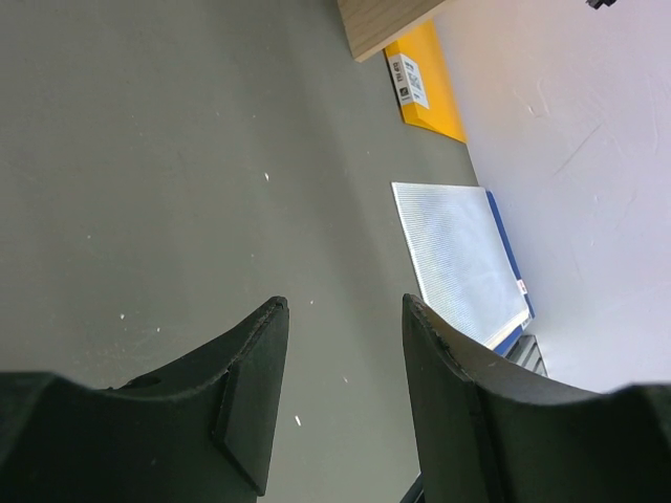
In terms of distance to the camera, between the spot at pixel (x=427, y=243) and the spot at pixel (x=146, y=281) the larger belongs to the spot at pixel (x=427, y=243).
The real-world distance between the spot at pixel (x=146, y=281) and the spot at pixel (x=171, y=175) is approximately 7.2cm.
Looking through the camera, the spot at pixel (x=37, y=353) is about 18.6cm away.
The range from the camera to the spot at pixel (x=171, y=175) is 26.2cm.
Out of the spot at pixel (x=339, y=95) and the spot at pixel (x=36, y=68), closest to the camera is the spot at pixel (x=36, y=68).
Relative to the camera, the spot at pixel (x=30, y=60) sits at a depth of 21.4cm.
